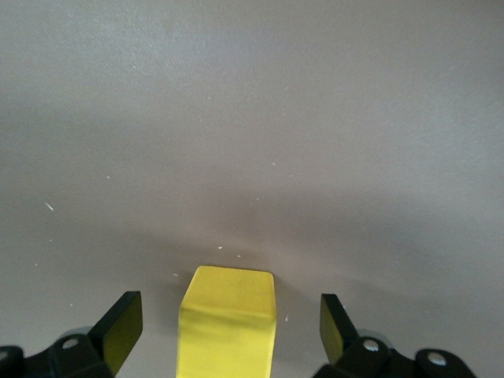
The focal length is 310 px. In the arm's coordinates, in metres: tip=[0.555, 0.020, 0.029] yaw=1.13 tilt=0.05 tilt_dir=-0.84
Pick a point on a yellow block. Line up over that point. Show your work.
Yellow block: at (228, 309)
Going straight down, the gripper lands at: (233, 301)
Error right in the image ~ -0.002 m
Error up in the image ~ 0.001 m
Image right, in the arm's axes = (cos(yaw), sin(yaw)) = (cos(1.13), sin(1.13)) = (0.427, 0.904)
Image up, in the arm's axes = (-sin(yaw), cos(yaw)) = (-0.904, 0.427)
Move = error right * image right + error up * image up = -0.002 * (0.427, 0.904) + 0.001 * (-0.904, 0.427) = (-0.002, -0.001) m
Goal = tip + move = (0.555, 0.020) + (-0.002, -0.001) = (0.553, 0.019) m
Length of the move = sqrt((-0.002)**2 + (-0.001)**2) = 0.002 m
Lined up to begin with (within 0.02 m)? 0.002 < 0.02, so yes
